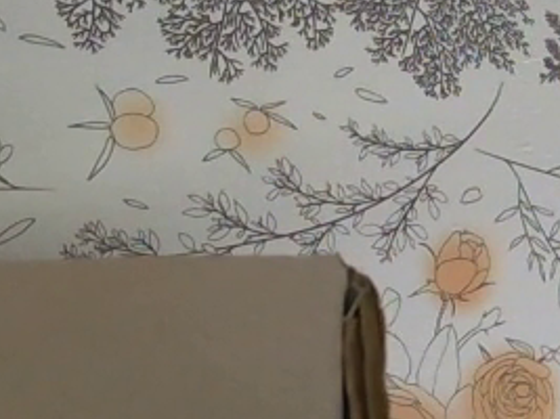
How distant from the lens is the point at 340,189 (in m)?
0.215

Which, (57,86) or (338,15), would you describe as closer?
(57,86)

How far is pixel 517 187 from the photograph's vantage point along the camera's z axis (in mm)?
231

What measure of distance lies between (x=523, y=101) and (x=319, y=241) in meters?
0.077

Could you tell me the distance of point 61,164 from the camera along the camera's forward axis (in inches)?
7.74

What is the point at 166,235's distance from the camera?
20.0cm

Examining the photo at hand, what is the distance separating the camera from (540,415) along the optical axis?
0.721 feet

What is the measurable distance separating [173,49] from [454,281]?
95mm

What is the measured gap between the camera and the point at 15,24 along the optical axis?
200 millimetres

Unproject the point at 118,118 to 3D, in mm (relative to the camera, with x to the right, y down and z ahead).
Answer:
(-38, -21, 202)

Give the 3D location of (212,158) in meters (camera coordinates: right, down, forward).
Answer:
(-0.016, -0.012, 0.207)

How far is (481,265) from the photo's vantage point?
223 mm

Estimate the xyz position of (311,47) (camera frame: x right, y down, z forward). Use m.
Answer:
(0.009, -0.042, 0.221)

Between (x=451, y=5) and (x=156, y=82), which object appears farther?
(x=451, y=5)

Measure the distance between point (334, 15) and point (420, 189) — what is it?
5.2cm

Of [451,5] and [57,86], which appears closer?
[57,86]

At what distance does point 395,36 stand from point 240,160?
0.058 m

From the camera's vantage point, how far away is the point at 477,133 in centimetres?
23.1

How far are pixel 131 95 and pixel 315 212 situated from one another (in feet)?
0.176

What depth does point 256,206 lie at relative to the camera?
208 mm
